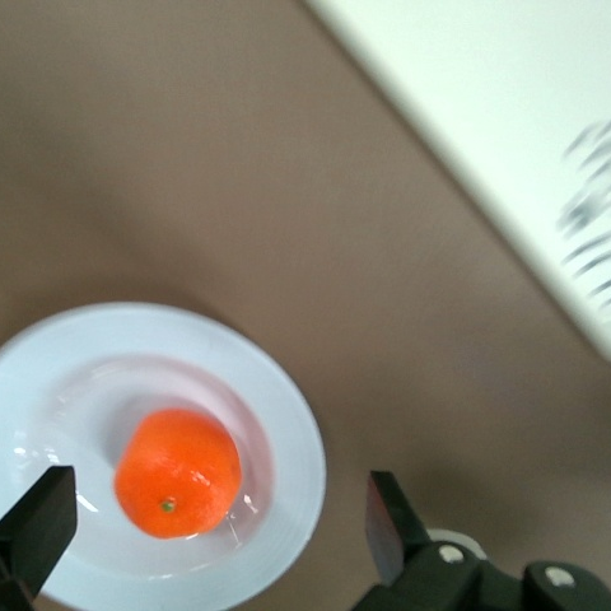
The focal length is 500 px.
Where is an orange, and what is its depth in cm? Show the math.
Position in the image: (177, 477)
Edges: (149, 534), (207, 417)
Size in pixels = sqrt((207 - 149)^2 + (534 - 417)^2) = 131 px
True size: about 7.0 cm
Depth = focal length * true size / size in pixels = 500 * 7.0 / 131 = 26.7 cm
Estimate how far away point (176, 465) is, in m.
0.25
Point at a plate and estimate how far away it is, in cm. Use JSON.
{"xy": [61, 397], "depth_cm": 29.5}
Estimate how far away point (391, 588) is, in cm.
9.1
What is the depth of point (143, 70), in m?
0.26
